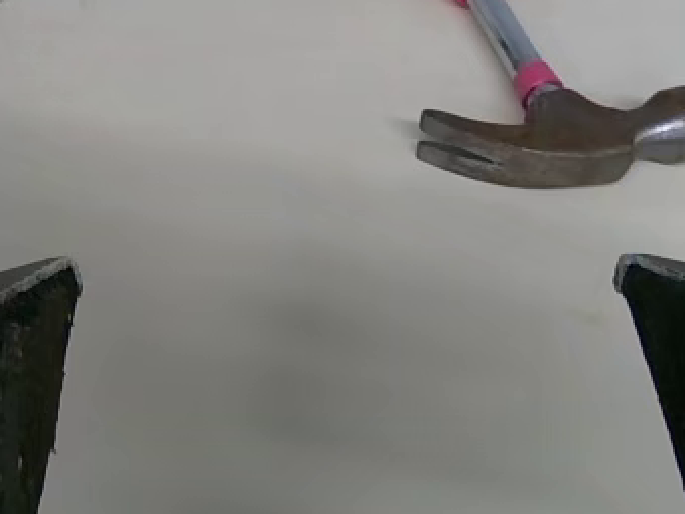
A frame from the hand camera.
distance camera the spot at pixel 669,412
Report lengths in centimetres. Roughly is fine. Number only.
9
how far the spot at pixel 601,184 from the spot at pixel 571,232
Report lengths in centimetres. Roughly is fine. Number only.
2
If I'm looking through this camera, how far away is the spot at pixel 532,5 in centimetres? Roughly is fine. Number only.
25
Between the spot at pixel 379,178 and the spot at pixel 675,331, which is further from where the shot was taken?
spot at pixel 379,178
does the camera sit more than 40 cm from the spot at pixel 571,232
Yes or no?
No.
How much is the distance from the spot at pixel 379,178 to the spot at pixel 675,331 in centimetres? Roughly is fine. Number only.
12
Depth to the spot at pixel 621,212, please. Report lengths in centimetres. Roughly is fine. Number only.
20
